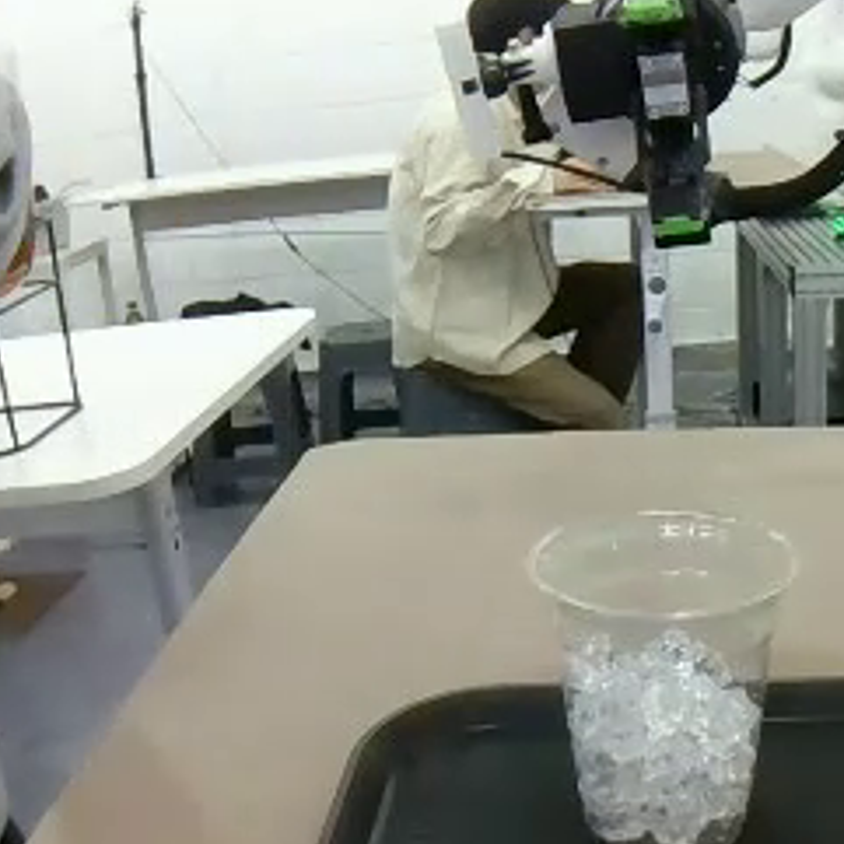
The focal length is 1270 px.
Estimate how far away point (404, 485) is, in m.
0.831
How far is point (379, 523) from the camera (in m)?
0.772
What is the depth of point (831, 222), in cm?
253.9
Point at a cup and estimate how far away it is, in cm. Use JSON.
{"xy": [684, 628], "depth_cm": 38.9}
